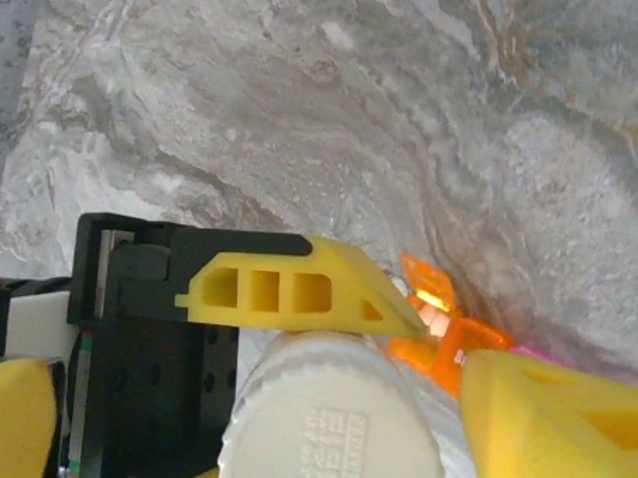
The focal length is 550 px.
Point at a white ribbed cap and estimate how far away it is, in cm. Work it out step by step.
Pixel: (328, 433)
Opposite edges: (230, 421), (424, 421)
Span in pixels = 424 - 230 = 194 px
Actual span ≈ 3.5 cm
Depth = focal length · actual span / span in pixels = 550 · 3.5 / 194 = 9.9 cm
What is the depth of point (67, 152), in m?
0.59
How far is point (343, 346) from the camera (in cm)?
11.7
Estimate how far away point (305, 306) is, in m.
0.15
